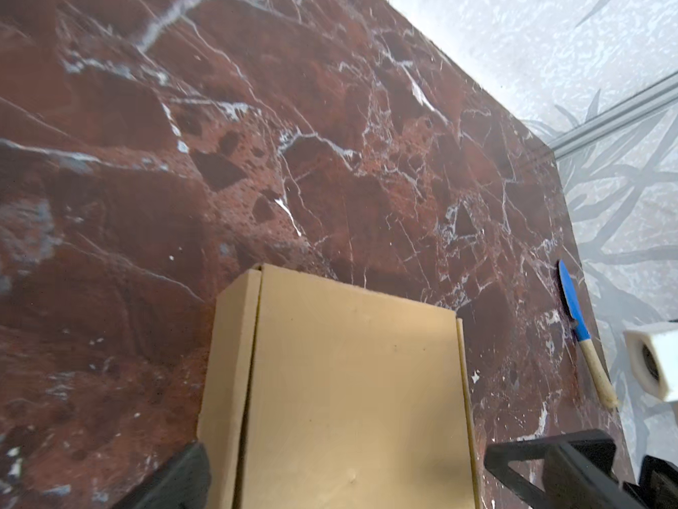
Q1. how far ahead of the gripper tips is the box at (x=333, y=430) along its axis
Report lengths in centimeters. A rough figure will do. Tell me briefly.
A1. Around 5 centimetres to go.

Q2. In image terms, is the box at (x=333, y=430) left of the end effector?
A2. Yes.

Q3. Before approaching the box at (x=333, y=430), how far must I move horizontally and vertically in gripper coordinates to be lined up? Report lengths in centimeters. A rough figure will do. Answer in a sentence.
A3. You'd move 2 centimetres to the left and 5 centimetres down.

